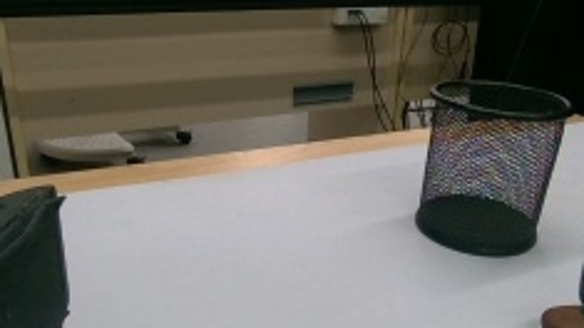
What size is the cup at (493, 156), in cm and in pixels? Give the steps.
Actual size ≈ 12.3 cm
Edge pixels: (482, 255), (503, 82)
Size in the image = √((503 − 482)² + (255 − 82)²) = 174 px
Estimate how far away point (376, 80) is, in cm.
170.3
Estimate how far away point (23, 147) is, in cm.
137.4
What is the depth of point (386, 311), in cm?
29.6
